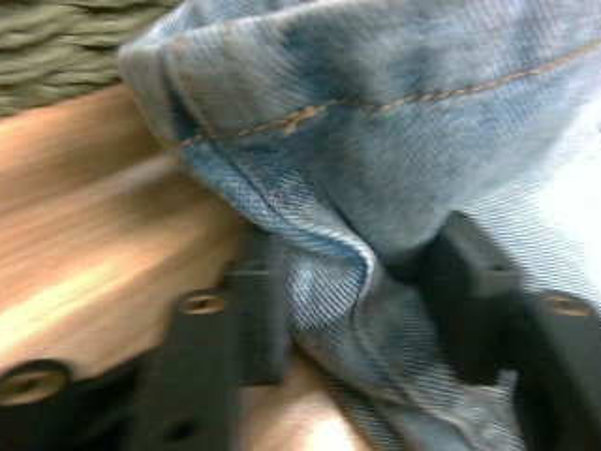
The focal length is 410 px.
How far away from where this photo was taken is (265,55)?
72mm

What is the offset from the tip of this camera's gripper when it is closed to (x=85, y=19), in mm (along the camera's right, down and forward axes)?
(-77, -67, 7)

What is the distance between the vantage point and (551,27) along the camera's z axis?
0.279 feet

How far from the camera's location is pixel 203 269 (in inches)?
4.15

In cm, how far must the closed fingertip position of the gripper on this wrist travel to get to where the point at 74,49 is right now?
9.6

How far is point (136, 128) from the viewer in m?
0.113

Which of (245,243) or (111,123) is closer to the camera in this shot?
(245,243)

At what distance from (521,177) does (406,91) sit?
0.126 ft

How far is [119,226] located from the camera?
4.01 inches

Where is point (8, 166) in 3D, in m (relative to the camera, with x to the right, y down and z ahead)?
(-0.068, -0.014, 0.098)

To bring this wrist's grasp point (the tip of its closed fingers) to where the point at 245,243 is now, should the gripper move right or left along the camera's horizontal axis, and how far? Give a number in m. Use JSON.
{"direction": "left", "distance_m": 0.027}

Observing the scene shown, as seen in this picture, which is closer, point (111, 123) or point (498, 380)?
point (498, 380)

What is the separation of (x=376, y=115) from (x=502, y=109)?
39mm

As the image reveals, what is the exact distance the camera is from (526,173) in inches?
3.85

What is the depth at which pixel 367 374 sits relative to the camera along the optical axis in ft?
0.285

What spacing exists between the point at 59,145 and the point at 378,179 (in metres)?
0.079

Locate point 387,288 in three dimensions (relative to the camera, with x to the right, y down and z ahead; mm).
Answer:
(20, 15, 94)

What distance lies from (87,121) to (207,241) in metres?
0.044

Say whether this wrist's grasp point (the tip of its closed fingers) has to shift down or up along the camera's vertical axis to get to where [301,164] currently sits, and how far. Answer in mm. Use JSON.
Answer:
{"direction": "up", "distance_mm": 20}

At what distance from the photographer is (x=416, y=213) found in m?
0.087

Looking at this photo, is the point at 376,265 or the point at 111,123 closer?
the point at 376,265

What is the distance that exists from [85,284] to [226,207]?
0.119 feet

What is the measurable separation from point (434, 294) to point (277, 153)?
45 millimetres

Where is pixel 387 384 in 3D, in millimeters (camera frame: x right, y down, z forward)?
(19, 34, 86)

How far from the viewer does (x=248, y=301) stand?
0.241ft
